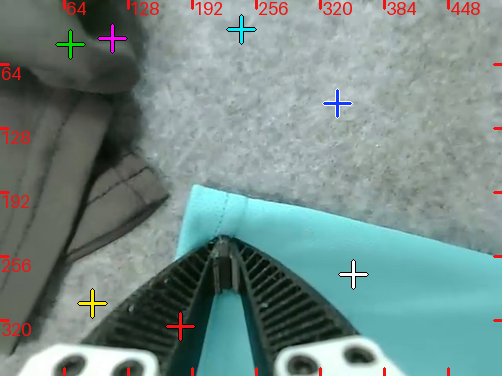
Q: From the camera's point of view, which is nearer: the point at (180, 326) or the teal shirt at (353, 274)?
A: The point at (180, 326) is nearer.
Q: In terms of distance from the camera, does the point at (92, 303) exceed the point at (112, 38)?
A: yep
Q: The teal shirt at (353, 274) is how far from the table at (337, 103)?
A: About 6 cm, straight-line.
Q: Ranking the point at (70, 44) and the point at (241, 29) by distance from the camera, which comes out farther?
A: The farther one is the point at (241, 29).
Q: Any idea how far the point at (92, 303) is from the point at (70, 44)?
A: My estimate is 8 cm.
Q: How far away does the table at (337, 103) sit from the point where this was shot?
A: 12 cm, roughly.
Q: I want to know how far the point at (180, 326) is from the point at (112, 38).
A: It's about 8 cm.
